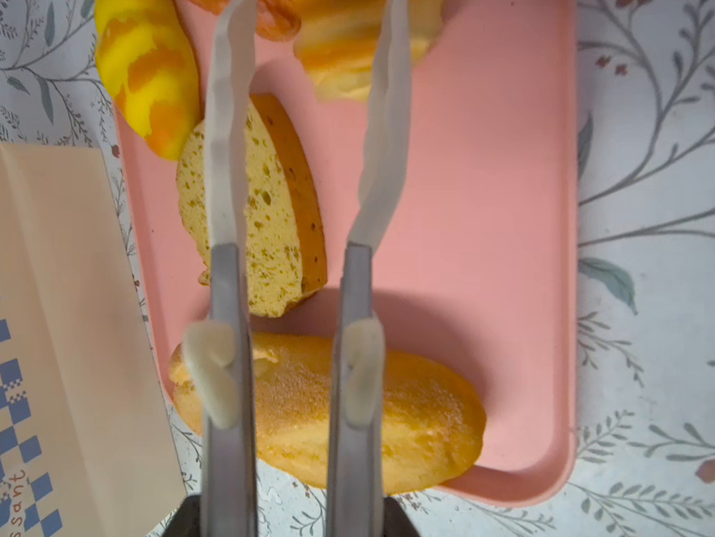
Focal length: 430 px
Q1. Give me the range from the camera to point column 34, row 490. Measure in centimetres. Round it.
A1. 24 centimetres

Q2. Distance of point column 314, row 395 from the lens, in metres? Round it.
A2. 0.20 metres

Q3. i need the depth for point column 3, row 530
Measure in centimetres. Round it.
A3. 22 centimetres

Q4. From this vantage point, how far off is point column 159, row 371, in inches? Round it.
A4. 12 inches

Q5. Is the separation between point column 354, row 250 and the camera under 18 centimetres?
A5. yes

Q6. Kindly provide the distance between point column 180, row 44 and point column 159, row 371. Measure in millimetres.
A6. 214 millimetres

